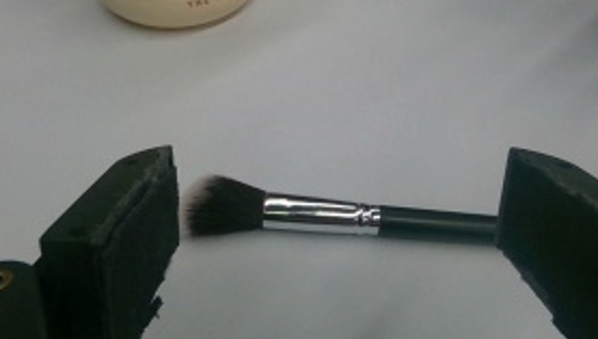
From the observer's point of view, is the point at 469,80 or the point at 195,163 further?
the point at 469,80

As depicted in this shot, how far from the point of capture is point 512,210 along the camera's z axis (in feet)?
0.307

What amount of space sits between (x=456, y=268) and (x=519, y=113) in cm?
10.3

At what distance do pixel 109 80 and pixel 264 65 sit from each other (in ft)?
0.273

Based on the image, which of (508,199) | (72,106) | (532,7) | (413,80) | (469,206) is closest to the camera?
(508,199)

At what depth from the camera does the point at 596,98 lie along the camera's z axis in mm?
253

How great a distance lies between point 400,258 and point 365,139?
6.3 cm

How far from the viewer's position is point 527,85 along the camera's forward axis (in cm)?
25.7

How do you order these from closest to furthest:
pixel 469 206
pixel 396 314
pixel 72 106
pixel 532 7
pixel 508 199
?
pixel 508 199 < pixel 396 314 < pixel 469 206 < pixel 72 106 < pixel 532 7

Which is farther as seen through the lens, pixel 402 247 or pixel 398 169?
pixel 398 169

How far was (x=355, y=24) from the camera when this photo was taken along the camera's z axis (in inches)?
11.24

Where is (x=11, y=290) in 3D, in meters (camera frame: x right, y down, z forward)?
(-0.038, 0.016, 0.063)

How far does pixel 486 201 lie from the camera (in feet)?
0.681

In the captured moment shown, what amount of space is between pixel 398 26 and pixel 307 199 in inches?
5.78

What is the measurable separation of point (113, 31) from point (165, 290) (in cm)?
17.0

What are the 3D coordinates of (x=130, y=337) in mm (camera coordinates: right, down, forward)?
(-27, 27, 76)

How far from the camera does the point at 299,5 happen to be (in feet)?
0.973

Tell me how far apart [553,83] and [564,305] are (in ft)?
0.706

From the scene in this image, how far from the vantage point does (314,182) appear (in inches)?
8.28

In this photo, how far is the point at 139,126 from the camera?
0.227 metres

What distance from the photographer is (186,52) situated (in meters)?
0.263

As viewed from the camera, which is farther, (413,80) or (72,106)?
(413,80)

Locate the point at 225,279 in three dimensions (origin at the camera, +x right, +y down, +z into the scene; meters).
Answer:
(-0.028, 0.042, 0.181)
